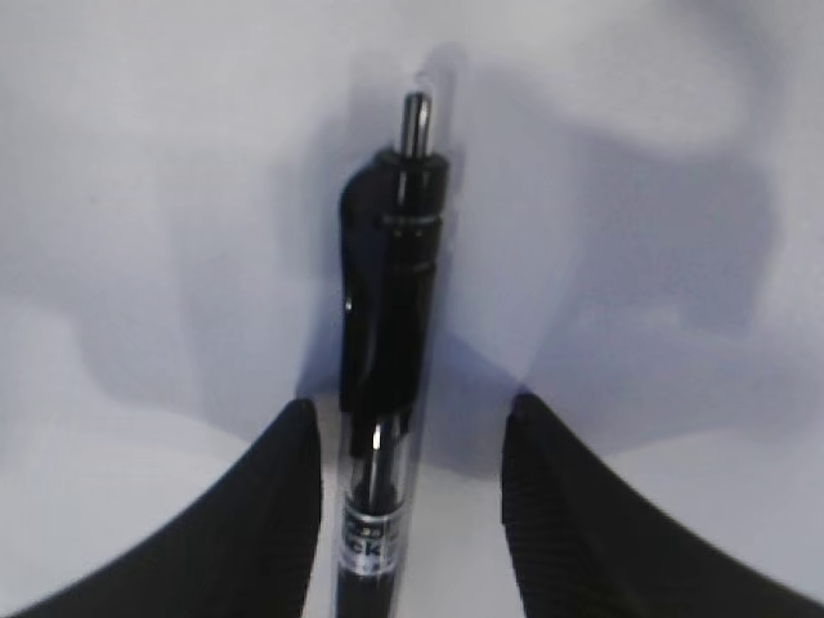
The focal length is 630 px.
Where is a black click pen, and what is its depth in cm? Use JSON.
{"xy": [393, 198], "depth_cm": 9.0}
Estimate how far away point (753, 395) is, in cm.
11.1
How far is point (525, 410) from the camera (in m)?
0.110
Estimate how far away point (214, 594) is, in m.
0.063
